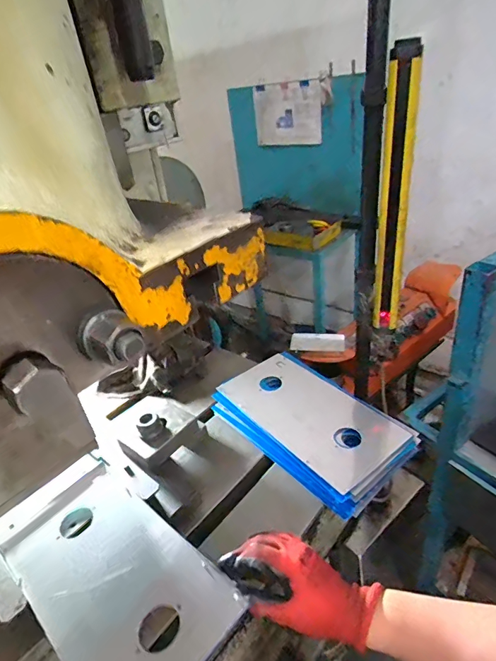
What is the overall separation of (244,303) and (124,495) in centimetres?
213.8

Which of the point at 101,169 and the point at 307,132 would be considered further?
the point at 307,132

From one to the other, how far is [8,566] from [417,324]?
995 mm

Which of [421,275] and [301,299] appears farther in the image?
[301,299]

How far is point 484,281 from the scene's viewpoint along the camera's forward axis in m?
0.638

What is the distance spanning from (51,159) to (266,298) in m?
2.320

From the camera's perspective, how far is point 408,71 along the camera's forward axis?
44.2 centimetres

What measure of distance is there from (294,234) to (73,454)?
1.169m

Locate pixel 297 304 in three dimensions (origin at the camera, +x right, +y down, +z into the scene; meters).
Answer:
(0.320, -0.173, 2.619)

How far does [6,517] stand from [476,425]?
86.3cm

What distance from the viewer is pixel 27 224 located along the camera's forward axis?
0.738 ft

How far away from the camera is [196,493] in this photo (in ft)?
1.911

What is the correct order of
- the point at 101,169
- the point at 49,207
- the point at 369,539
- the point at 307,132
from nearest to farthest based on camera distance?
the point at 49,207 → the point at 101,169 → the point at 369,539 → the point at 307,132

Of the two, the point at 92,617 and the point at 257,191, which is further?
the point at 257,191

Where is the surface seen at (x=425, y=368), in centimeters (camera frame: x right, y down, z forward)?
(87.1, 18.5, 197.0)

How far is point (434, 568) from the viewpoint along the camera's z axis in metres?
1.195

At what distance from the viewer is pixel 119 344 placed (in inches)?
10.02

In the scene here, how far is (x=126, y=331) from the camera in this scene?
256 millimetres

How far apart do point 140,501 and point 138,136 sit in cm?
70.4

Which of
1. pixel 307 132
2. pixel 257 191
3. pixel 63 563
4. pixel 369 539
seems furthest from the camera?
pixel 257 191

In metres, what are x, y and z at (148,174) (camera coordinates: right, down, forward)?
(-0.250, -0.391, 1.003)

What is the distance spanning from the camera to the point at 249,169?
70.09 inches

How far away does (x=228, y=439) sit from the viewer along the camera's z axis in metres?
0.658
